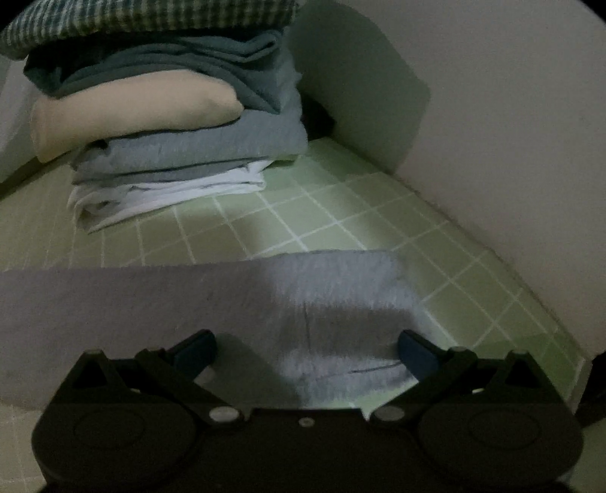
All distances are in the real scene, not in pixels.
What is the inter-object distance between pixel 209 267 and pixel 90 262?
115 mm

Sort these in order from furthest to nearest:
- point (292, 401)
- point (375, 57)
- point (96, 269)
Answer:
point (375, 57) > point (96, 269) > point (292, 401)

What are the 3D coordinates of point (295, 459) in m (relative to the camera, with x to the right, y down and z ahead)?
(-0.001, 0.036, 0.042)

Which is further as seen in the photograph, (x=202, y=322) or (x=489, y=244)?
(x=489, y=244)

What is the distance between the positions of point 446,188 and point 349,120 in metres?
0.141

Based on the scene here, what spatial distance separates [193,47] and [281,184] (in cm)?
14.9

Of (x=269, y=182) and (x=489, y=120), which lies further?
(x=269, y=182)

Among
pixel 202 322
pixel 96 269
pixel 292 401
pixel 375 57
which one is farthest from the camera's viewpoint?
pixel 375 57

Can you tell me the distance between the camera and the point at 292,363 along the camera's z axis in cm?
14.2

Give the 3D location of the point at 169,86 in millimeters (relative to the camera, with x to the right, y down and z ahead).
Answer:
(-95, -122, 159)

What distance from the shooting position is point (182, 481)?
0.034 meters

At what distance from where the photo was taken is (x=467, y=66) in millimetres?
154

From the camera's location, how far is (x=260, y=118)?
8.34 inches

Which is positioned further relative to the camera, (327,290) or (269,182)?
(269,182)

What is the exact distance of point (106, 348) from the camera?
0.457 feet

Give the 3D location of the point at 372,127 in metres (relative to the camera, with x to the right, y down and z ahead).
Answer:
(0.074, -0.139, 0.274)

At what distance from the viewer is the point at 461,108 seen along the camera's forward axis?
0.178m

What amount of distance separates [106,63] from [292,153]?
7.17 inches

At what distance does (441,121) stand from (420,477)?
24.8 cm

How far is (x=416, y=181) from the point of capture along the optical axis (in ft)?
0.845

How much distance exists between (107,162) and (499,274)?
1.075 feet

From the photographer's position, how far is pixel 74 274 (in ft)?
0.588

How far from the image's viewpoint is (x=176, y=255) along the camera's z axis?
195mm
